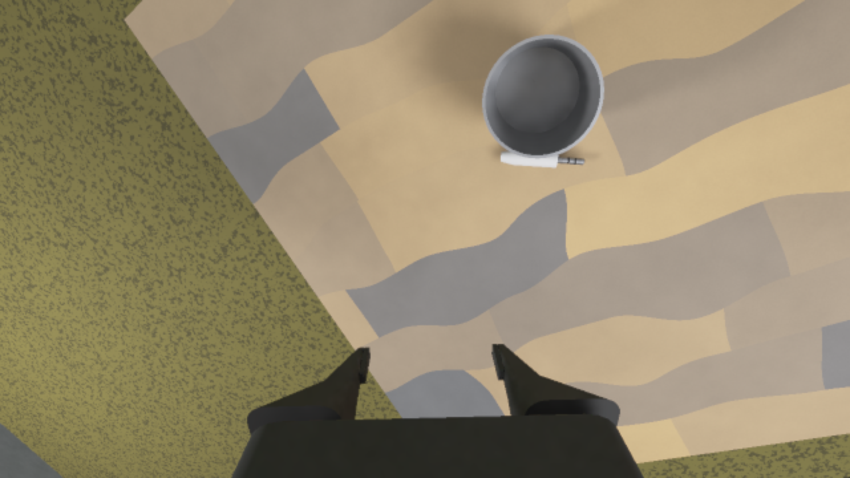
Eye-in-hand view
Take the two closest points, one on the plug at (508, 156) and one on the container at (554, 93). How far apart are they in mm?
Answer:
8 mm
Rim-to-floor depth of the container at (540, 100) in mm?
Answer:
46 mm
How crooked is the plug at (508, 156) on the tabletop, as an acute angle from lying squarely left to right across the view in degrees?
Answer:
1°
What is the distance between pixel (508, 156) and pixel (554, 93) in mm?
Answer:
38 mm
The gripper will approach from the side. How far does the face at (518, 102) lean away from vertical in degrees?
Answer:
90°
